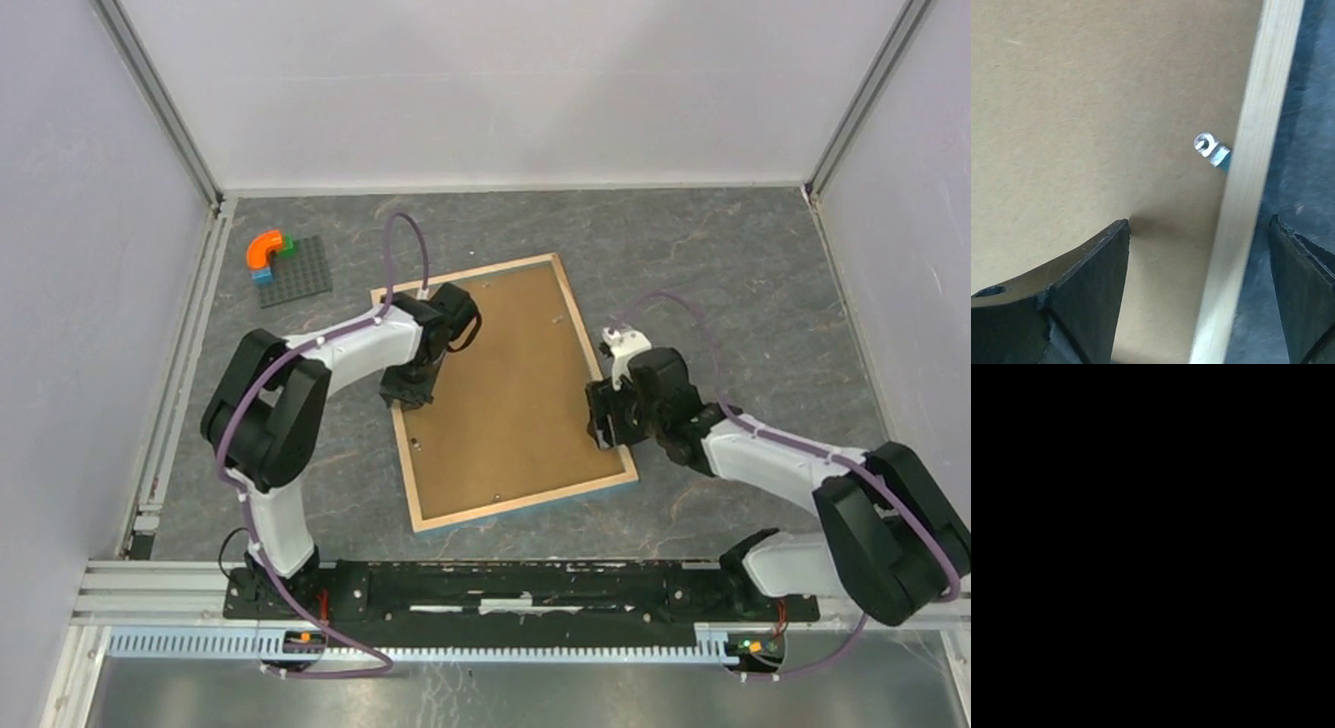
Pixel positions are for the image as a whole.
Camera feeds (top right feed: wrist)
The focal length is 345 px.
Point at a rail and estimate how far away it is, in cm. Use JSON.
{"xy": [1259, 115], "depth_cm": 14.3}
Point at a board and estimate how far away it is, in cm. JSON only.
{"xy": [1026, 115], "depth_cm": 16.5}
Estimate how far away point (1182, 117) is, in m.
0.152
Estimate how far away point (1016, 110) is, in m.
0.165
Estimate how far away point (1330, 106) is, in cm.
14.2
